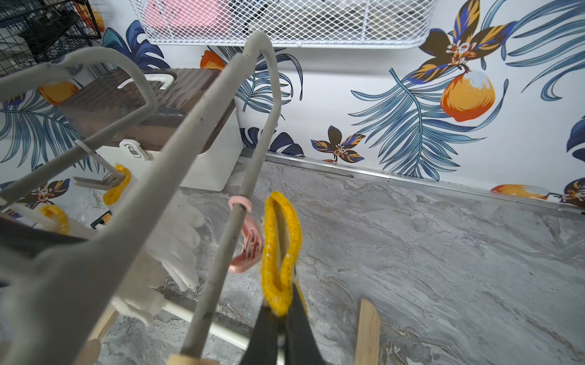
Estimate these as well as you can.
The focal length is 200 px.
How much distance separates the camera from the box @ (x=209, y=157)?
~43.4 centimeters
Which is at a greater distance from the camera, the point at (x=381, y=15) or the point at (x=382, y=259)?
The point at (x=382, y=259)
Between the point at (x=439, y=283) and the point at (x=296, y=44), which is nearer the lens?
The point at (x=296, y=44)
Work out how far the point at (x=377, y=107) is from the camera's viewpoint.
~42.8 centimeters
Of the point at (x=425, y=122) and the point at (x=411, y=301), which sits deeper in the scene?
The point at (x=425, y=122)
